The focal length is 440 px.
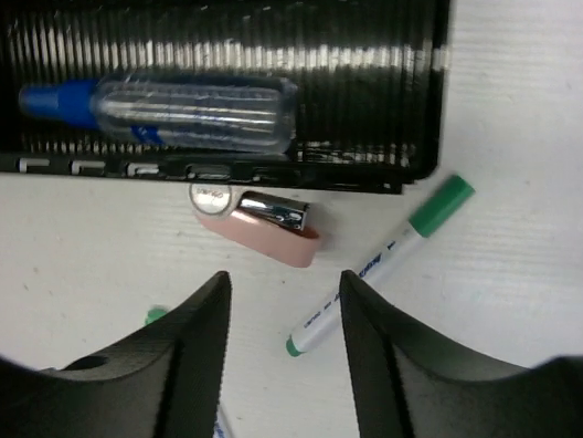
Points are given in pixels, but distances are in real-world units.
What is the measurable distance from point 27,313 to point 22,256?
0.127 ft

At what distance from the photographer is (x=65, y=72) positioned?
0.215m

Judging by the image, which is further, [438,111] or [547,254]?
[547,254]

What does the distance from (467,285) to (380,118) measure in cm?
8.9

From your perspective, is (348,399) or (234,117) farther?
(348,399)

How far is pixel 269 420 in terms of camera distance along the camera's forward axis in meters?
0.250

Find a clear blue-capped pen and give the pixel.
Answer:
(165, 114)

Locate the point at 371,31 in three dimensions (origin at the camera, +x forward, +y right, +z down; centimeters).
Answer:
(18.3, 3.4, -7.9)

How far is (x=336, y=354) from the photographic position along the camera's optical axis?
231 millimetres

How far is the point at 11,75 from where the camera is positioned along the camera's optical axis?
0.718ft

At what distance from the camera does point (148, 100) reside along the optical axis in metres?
0.188

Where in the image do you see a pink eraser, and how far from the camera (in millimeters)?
(260, 229), 198 millimeters

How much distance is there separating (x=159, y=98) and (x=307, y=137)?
2.64 inches

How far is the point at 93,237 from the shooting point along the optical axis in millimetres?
247

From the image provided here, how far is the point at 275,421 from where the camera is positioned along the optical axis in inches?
9.81

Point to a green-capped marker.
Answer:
(380,264)

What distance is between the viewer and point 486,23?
0.179 m

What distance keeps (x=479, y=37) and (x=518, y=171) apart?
0.197 ft

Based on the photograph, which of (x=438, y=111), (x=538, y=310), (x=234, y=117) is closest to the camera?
(x=438, y=111)

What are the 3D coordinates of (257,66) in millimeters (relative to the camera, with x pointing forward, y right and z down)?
(197, -15, -69)
